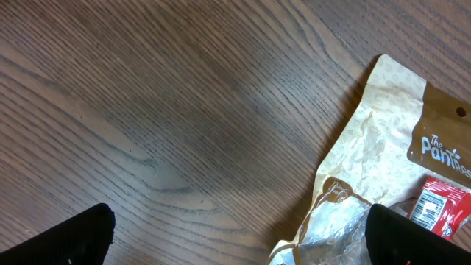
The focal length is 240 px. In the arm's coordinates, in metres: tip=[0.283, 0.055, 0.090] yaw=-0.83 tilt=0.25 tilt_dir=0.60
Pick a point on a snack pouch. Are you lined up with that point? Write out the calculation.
Snack pouch: at (402, 143)
Where the gripper would land: (230, 149)
Error right in the image ≈ 0.121 m
Error up in the image ≈ 0.012 m
Image right, in the arm's axes = (cos(yaw), sin(yaw)) = (cos(-0.83), sin(-0.83)) = (0.675, -0.738)
Image up, in the arm's axes = (-sin(yaw), cos(yaw)) = (0.738, 0.675)
Move = error right · image right + error up · image up = 0.121 · (0.675, -0.738) + 0.012 · (0.738, 0.675) = (0.091, -0.081) m
New position = tip + move = (0.283, 0.055) + (0.091, -0.081) = (0.374, -0.026) m
Distance to move = √(0.091² + (-0.081)²) = 0.122 m
Lined up (within 0.02 m)? 0.122 ≥ 0.02, so no
